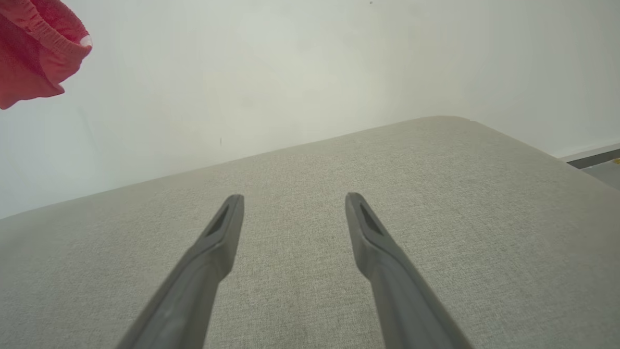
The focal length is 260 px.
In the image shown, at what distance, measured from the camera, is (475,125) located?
0.435 meters

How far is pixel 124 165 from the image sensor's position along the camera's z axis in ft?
2.026

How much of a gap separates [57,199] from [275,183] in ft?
2.245

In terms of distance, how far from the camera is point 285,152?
0.453 m

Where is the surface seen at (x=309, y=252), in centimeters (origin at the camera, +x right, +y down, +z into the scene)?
(0.0, 7.1, 22.8)

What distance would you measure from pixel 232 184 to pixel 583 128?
93.5cm

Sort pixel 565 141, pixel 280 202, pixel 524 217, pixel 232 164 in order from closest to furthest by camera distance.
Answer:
pixel 524 217
pixel 280 202
pixel 232 164
pixel 565 141

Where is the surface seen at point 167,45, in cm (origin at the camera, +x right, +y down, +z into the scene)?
(-29.3, -26.6, 53.1)

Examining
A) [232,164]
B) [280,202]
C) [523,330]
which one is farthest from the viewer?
[232,164]

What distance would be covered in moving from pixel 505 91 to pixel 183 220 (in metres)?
0.756

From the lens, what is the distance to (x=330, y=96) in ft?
1.975

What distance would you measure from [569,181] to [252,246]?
331mm

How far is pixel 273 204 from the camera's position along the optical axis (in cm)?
30.0

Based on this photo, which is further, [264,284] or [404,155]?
[404,155]

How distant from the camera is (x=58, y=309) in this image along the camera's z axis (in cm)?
21.9

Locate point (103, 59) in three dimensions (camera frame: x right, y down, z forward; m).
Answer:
(-0.432, -0.241, 0.527)

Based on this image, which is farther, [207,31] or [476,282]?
[207,31]

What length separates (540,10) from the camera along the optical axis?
559 mm

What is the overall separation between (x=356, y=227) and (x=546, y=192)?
26.5cm

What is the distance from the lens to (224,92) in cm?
57.8

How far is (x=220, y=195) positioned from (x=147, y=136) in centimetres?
38.2

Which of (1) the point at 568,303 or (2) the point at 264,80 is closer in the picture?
(1) the point at 568,303

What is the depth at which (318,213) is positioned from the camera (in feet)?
0.886
